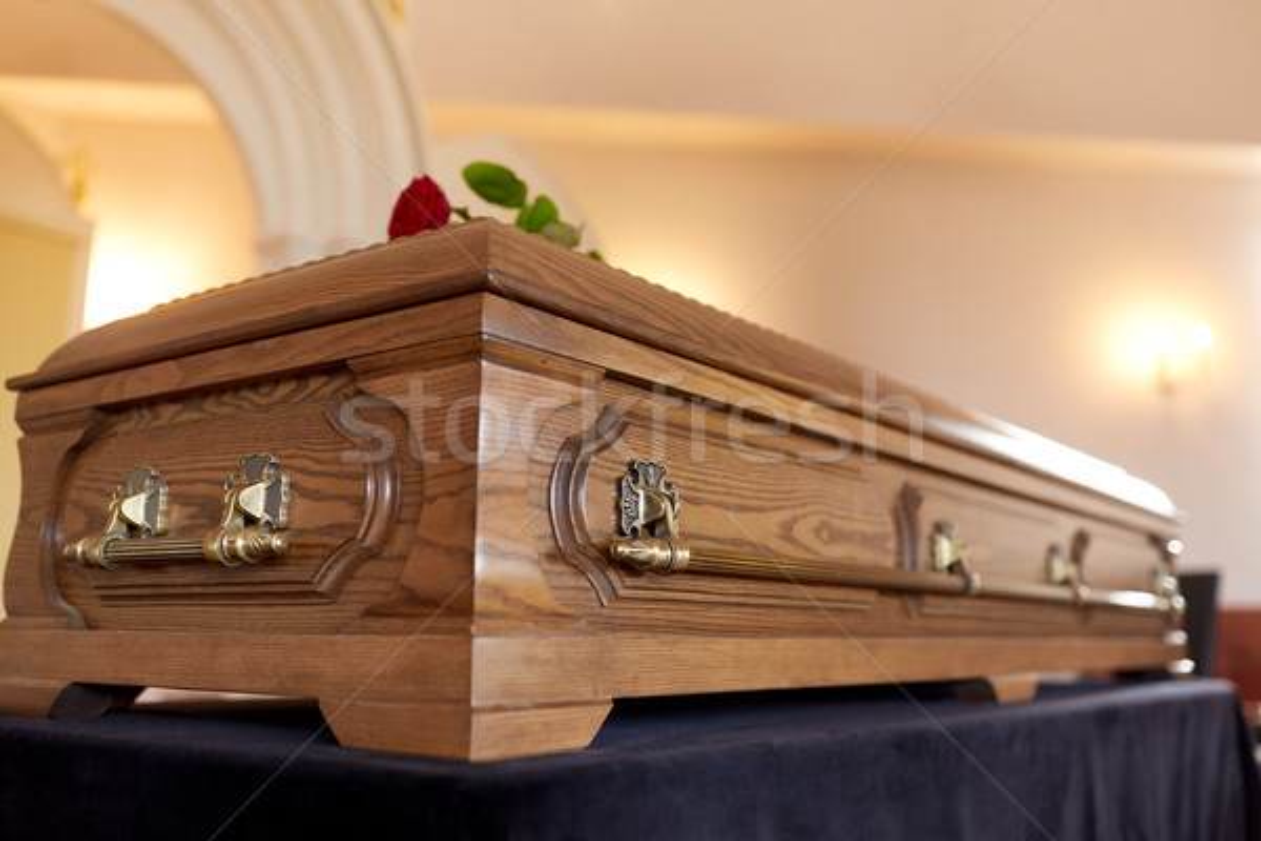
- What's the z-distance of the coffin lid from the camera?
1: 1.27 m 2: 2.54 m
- 2
